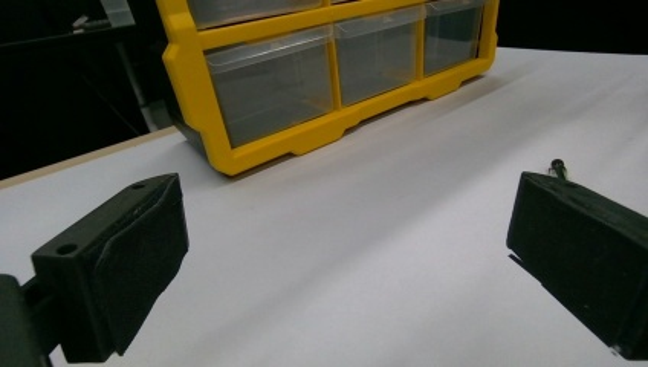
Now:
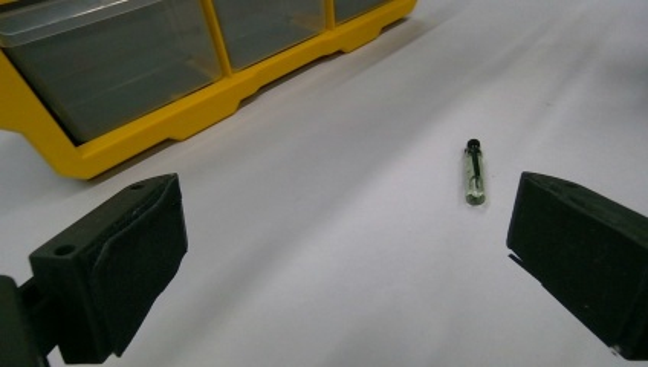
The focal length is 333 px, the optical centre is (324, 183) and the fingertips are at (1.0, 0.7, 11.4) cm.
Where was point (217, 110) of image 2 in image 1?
[328, 135]
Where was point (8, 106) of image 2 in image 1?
[202, 113]
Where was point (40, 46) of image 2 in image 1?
[227, 76]
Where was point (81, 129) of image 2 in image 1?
[235, 137]
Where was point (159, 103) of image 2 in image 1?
[286, 125]
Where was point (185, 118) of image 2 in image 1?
[304, 138]
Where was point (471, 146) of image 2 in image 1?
[555, 164]
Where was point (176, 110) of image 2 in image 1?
[299, 131]
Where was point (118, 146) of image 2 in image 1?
[257, 152]
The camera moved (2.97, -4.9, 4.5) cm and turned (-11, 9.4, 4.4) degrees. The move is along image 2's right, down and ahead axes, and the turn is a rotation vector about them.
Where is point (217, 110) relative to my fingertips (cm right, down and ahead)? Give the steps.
Same point in image 1: (328, 135)
Lens distortion: small
With the camera's turn undone = (328, 135) rotated by (11, -9.4, -4.4) degrees = (265, 68)
Shift in x = 265 - 217 = 48 px
Pixels from centre = 265 - 324 = -59 px
Depth = (focal length × move right - pixels from centre × move ahead) / shift = (333 × 2.97 - (-59) × 4.5) / 48 = (989.01 - (-265.5)) / 48 = 1254.51 / 48 = 26.1 cm
Right of the camera = (x - centre x) × depth / focal length = (217 - 324) × 26.1 / 333 = -8.4 cm
Down from the camera = (y - centre y) × depth / focal length = (110 - 183) × 26.1 / 333 = -5.7 cm
Offset = (right, down, depth) - fingertips = (-8.4, -5.7, 26.1) - (1.0, 0.7, 11.4) = (-9.4, -6.4, 14.7) cm
Would closing now pinch that exact spot? no
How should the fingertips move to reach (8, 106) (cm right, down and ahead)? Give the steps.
Same point in image 1: (202, 113)
Lens distortion: small
With the camera's turn undone = (202, 113) rotated by (11, -9.4, -4.4) degrees = (116, 47)
Shift in x = 116 - 8 = 108 px
Pixels from centre = 116 - 324 = -208 px
Depth = (focal length × move right - pixels from centre × move ahead) / shift = (333 × 2.97 - (-208) × 4.5) / 108 = (989.01 - (-936)) / 108 = 1925.01 / 108 = 17.8 cm
Right of the camera = (x - centre x) × depth / focal length = (8 - 324) × 17.8 / 333 = -16.9 cm
Down from the camera = (y - centre y) × depth / focal length = (106 - 183) × 17.8 / 333 = -4.1 cm
Offset = (right, down, depth) - fingertips = (-16.9, -4.1, 17.8) - (1.0, 0.7, 11.4) = (-17.9, -4.8, 6.4) cm
Would closing now pinch that exact spot? no
